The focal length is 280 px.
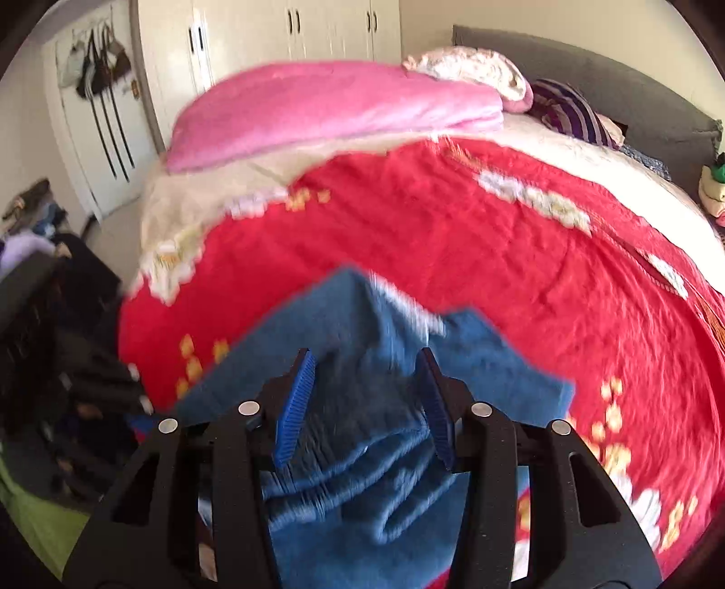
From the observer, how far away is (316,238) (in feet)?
0.978

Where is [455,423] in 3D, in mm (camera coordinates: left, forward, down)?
(-27, 72, 40)

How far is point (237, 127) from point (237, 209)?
0.371 m

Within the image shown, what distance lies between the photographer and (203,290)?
0.257 m

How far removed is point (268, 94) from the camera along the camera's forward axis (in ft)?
1.840

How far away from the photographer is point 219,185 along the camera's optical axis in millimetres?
468

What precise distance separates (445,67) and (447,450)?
123.7cm

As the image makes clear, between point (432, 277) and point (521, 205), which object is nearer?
point (432, 277)

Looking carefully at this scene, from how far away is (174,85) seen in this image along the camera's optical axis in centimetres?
127.0

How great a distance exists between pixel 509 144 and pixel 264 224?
725 millimetres

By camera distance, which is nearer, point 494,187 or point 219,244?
point 219,244

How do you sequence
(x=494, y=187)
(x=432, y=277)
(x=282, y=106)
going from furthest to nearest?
(x=282, y=106)
(x=494, y=187)
(x=432, y=277)

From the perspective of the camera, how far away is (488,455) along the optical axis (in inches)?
2.20

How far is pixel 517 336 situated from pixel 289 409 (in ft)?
0.618

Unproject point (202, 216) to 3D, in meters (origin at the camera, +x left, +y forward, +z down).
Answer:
(0.246, 0.371, -0.112)

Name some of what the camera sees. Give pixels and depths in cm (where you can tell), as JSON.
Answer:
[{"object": "white wardrobe", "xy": [290, 32]}, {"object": "pink duvet", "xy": [326, 108], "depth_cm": 57.8}, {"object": "pants", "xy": [375, 444]}]

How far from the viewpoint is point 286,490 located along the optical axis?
106 millimetres

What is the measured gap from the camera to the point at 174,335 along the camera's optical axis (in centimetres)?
22.4
